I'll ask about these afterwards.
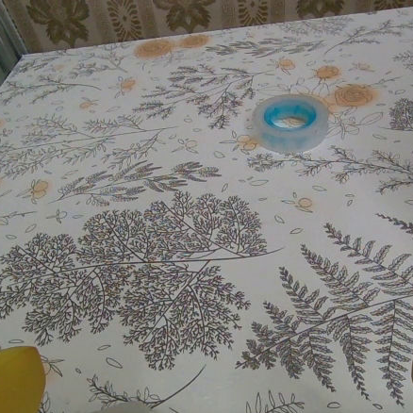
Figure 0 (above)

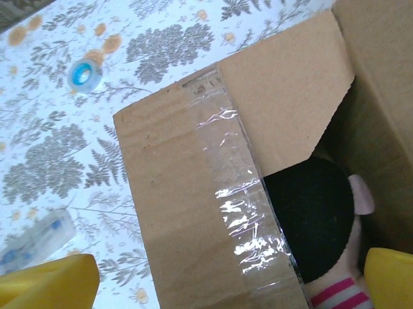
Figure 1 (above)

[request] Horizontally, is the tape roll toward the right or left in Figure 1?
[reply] left
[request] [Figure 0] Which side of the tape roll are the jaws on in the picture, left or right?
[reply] left
